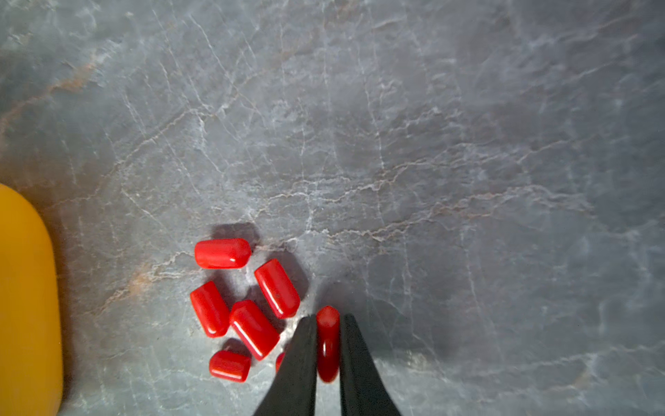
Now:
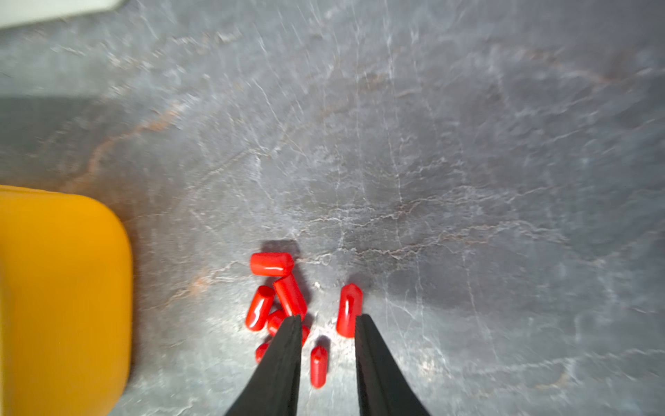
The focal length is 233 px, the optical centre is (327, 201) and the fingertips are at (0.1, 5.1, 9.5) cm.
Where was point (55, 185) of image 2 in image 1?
out of view
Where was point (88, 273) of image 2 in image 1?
out of view
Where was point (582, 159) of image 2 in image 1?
[615, 101]
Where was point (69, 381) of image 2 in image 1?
out of view
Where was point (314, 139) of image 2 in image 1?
[271, 91]
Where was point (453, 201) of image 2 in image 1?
[449, 164]
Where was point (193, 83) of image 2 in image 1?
[113, 25]
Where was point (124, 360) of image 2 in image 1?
[57, 376]
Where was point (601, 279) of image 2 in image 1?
[633, 255]
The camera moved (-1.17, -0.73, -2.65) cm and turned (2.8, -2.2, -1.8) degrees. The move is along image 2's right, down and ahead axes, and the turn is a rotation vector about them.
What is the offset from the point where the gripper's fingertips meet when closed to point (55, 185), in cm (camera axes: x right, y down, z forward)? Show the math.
Same point in image 1: out of view, so can't triangulate
Depth by eye ≈ 17.3 cm
Right of the camera = (x - centre x) * depth / focal length = (55 - 327) * 17.3 / 233 = -20.2 cm
Down from the camera = (y - centre y) * depth / focal length = (185 - 201) * 17.3 / 233 = -1.2 cm
From the fingertips = (right, down, depth) - fingertips = (-20.2, -1.2, 17.3) - (0.1, 5.1, 9.5) = (-20.3, -6.3, 7.8) cm
Would closing now pinch that exact spot? no
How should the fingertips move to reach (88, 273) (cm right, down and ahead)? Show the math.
Same point in image 1: out of view, so can't triangulate
Depth by eye ≈ 12.6 cm
Right of the camera ≈ -13.0 cm
Down from the camera ≈ 3.6 cm
From the fingertips = (right, down, depth) - fingertips = (-13.0, 3.6, 12.6) - (0.1, 5.1, 9.5) = (-13.1, -1.5, 3.1) cm
Would closing now pinch that exact spot? no
